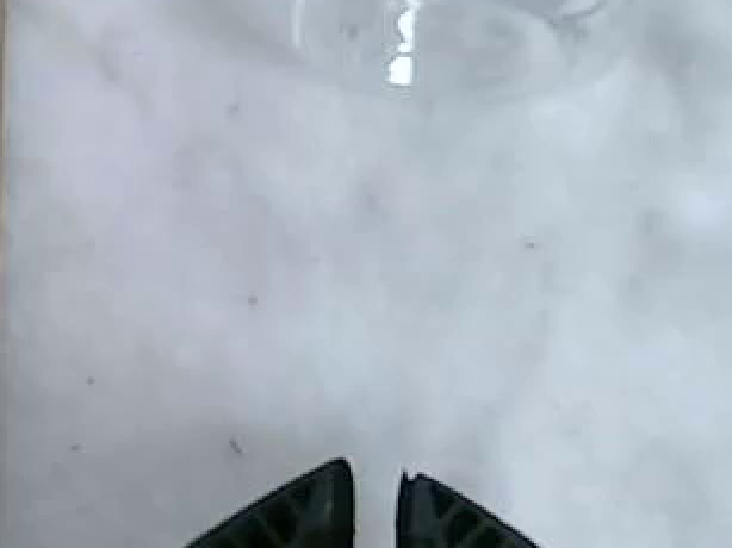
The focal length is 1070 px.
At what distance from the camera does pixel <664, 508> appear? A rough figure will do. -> 17 cm
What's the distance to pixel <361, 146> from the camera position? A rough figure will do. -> 17 cm
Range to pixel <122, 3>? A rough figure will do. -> 17 cm
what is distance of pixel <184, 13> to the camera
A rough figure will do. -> 17 cm
